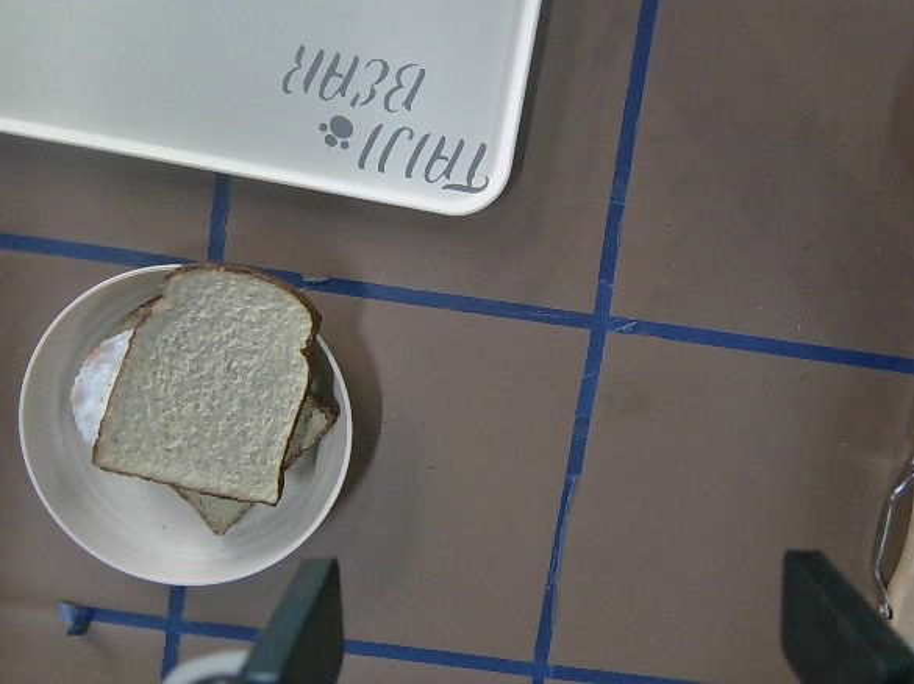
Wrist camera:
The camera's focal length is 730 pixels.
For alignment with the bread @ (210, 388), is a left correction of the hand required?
Yes
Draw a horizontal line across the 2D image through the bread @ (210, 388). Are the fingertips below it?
Yes
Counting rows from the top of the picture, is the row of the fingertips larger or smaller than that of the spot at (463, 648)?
Smaller
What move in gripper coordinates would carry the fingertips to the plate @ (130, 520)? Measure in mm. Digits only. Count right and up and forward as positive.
[-251, -111, 292]
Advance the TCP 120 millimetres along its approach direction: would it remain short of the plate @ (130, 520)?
Yes
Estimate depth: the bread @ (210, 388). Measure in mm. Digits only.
422
